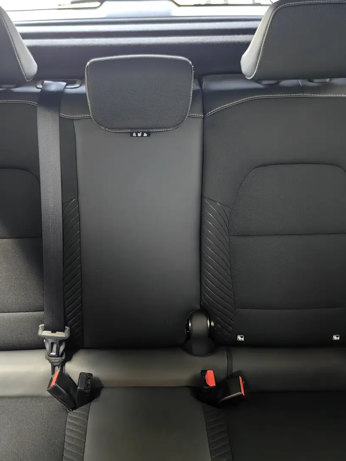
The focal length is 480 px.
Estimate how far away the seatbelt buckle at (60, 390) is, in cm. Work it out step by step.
Edge pixels: (49, 382), (77, 408)
Real size ≈ 8.1 cm
Size in the image = √((77 − 49)² + (408 − 382)²) = 38 px
Distance = focal length × real size ÷ size in the image = 480 × 8.1 ÷ 38 = 102.3 cm
